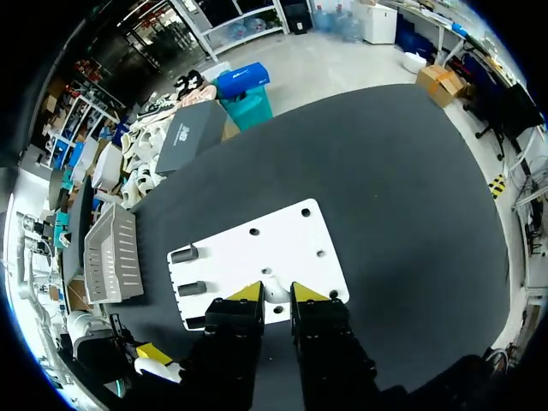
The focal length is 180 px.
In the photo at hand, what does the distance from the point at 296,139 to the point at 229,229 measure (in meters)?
0.194

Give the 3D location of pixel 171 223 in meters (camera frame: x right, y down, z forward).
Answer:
(-0.222, 0.017, 0.332)

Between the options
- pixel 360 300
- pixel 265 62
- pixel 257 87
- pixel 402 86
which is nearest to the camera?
pixel 360 300

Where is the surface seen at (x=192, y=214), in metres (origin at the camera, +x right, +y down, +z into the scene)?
(-0.164, -0.001, 0.320)

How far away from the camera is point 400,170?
0.775ft

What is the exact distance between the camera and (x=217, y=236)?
285mm

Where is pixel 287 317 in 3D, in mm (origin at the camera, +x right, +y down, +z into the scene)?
(14, 147, 230)

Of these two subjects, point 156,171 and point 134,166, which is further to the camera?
point 134,166

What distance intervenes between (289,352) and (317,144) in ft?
1.120

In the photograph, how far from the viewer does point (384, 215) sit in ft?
0.759

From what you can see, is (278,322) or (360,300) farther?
(278,322)

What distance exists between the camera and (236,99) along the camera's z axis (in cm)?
103.3

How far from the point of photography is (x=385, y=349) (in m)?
0.182

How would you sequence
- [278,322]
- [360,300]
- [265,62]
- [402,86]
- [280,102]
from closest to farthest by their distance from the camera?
[360,300]
[278,322]
[402,86]
[280,102]
[265,62]

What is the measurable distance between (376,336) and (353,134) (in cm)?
32.9

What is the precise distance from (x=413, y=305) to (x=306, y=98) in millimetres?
1527

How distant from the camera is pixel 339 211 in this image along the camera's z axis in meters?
0.251

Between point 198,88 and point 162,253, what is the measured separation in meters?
0.955

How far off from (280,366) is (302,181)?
11.98 inches

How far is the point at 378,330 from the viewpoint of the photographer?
19.5 cm

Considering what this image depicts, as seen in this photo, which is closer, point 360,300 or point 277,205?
point 360,300

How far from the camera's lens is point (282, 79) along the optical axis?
54.50 inches

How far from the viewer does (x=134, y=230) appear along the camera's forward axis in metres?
0.365
